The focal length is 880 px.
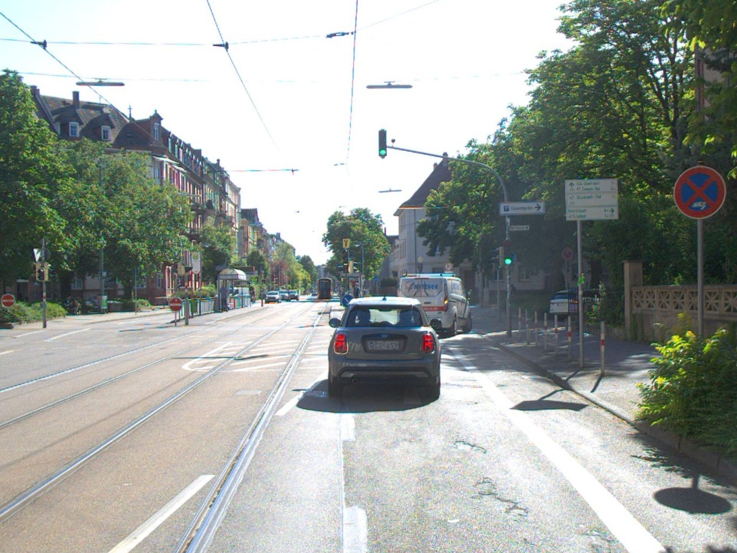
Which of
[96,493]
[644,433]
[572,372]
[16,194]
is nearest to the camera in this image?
[96,493]

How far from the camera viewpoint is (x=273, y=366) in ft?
56.5

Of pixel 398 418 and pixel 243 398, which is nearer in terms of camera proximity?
pixel 398 418

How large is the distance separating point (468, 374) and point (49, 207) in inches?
1548

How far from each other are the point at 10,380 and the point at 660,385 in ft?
37.2

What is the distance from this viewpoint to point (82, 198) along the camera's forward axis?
56.6 meters

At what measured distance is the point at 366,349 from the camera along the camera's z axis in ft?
41.2

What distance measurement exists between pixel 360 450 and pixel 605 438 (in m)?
2.78

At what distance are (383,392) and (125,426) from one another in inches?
167

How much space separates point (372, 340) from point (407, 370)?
0.63 meters

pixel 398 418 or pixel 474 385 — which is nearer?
pixel 398 418

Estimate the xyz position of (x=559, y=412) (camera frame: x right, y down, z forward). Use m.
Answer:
(2.45, 1.67, 11.27)

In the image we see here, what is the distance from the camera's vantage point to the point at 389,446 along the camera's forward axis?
8586 millimetres

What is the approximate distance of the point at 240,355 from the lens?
20.2 meters

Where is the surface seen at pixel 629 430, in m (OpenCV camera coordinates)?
(2.98, 1.67, 10.00)

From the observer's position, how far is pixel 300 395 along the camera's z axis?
12570 millimetres

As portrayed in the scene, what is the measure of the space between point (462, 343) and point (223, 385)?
11.8 metres

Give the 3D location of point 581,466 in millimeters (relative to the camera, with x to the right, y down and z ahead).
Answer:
(1870, 1591, 7693)

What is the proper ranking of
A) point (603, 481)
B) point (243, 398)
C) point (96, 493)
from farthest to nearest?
1. point (243, 398)
2. point (603, 481)
3. point (96, 493)

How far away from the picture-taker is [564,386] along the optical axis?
14456 millimetres

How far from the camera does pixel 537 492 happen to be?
21.8 feet

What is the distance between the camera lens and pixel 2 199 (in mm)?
49371
